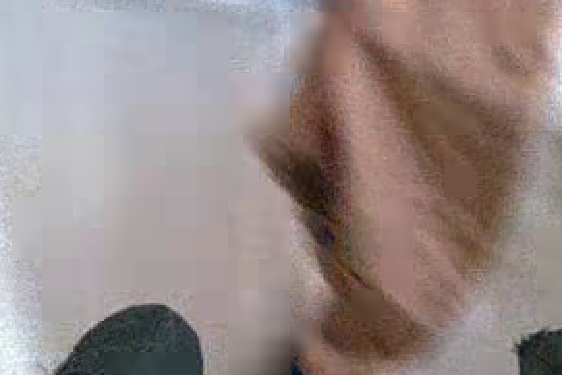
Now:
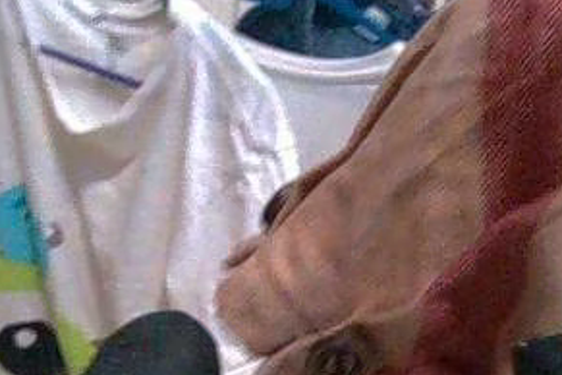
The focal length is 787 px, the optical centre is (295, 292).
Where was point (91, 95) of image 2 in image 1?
out of view
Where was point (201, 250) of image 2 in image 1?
out of view
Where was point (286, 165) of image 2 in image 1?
out of view
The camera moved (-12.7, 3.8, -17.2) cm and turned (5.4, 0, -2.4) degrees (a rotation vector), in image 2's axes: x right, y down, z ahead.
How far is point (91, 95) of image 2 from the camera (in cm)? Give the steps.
Same point in image 1: out of view, so can't triangulate
Depth by eye ≈ 57.6 cm
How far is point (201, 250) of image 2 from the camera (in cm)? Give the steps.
Same point in image 1: out of view, so can't triangulate
Depth by eye ≈ 56.8 cm
